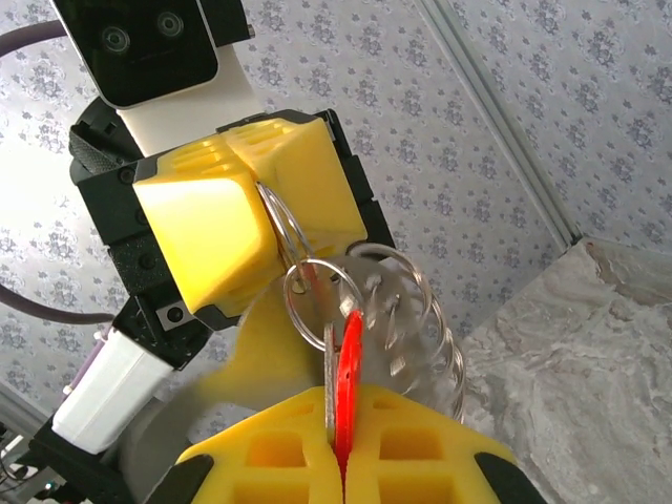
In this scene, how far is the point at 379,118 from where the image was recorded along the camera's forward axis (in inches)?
29.58

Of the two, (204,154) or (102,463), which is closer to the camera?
(204,154)

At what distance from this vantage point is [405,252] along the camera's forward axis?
0.819m

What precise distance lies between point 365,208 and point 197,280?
0.088 m

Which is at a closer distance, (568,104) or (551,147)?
(568,104)

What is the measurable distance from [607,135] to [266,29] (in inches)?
22.24

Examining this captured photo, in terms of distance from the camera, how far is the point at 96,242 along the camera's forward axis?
0.698 metres

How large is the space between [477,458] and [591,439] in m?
0.584

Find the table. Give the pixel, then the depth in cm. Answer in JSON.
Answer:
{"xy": [588, 336], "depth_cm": 63.7}

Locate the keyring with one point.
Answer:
(281, 226)

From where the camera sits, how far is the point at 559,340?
66.6 cm

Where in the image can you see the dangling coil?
[425, 315]

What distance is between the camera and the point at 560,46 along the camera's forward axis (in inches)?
22.30

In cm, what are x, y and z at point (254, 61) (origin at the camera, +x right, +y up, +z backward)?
(-14.0, 32.3, -68.9)

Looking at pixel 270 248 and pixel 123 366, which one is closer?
pixel 270 248

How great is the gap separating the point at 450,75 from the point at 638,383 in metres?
0.581

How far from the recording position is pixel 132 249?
0.149 meters

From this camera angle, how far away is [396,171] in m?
0.780

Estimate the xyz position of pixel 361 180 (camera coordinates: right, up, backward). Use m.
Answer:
(0.010, 0.030, -0.169)

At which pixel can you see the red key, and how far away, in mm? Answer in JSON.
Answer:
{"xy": [348, 357], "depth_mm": 79}

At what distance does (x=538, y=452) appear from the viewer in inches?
21.58
